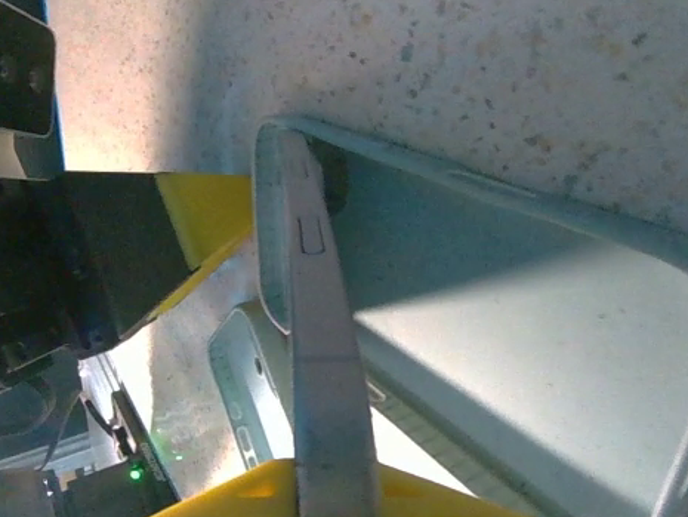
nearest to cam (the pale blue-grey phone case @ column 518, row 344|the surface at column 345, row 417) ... The surface at column 345, row 417
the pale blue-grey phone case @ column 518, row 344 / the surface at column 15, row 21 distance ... 20.1 centimetres
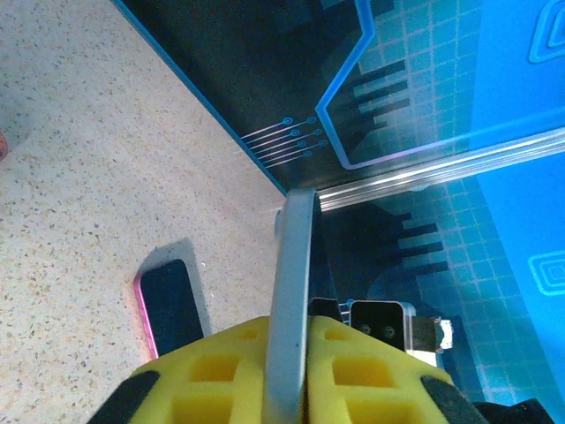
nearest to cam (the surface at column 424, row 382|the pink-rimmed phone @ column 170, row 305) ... The surface at column 424, row 382
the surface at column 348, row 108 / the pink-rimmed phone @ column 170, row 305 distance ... 45.3 centimetres
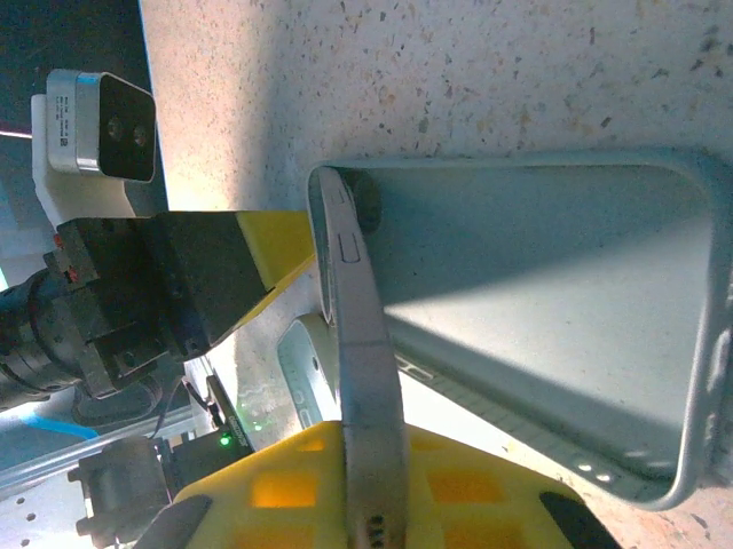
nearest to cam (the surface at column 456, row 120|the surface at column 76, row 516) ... The surface at column 456, row 120
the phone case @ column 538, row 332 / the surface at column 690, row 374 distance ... 3.5 centimetres
